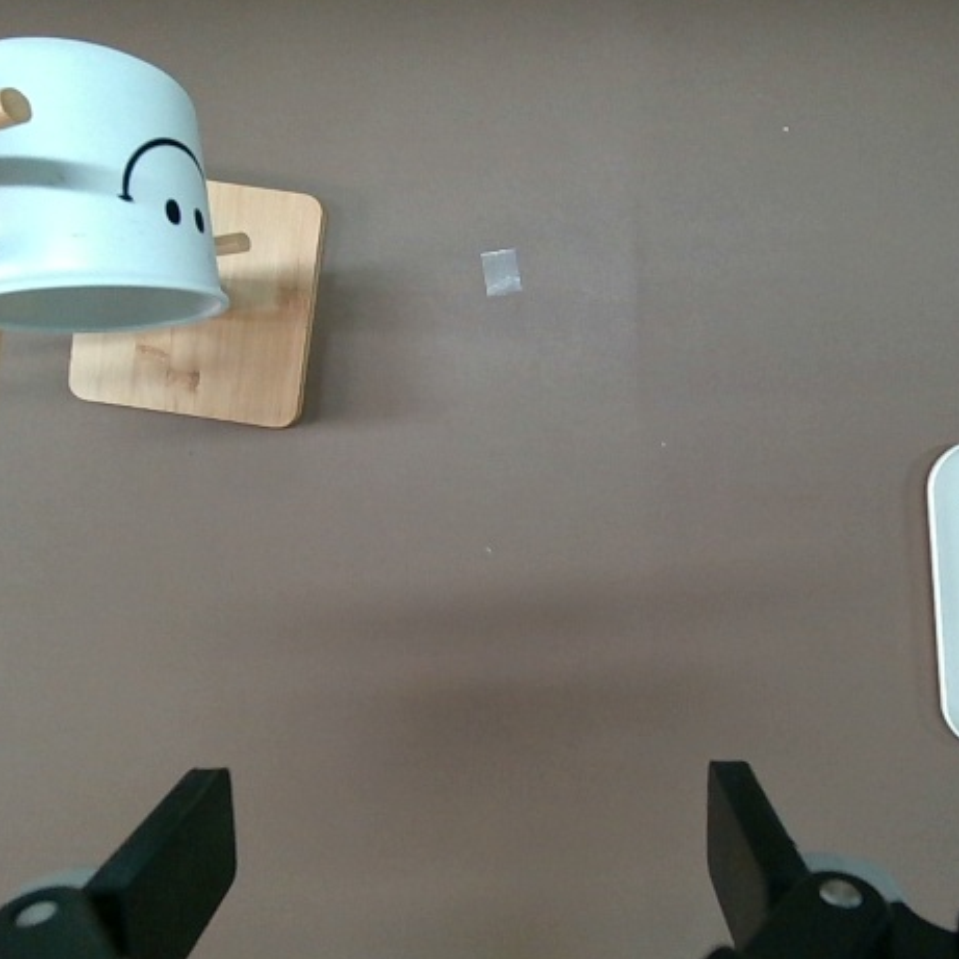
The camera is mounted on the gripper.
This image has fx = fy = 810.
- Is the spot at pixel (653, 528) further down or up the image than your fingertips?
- up
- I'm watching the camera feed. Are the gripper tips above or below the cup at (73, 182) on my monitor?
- below
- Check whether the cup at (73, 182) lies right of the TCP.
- no
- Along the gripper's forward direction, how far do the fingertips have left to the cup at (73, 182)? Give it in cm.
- ~12.0 centimeters
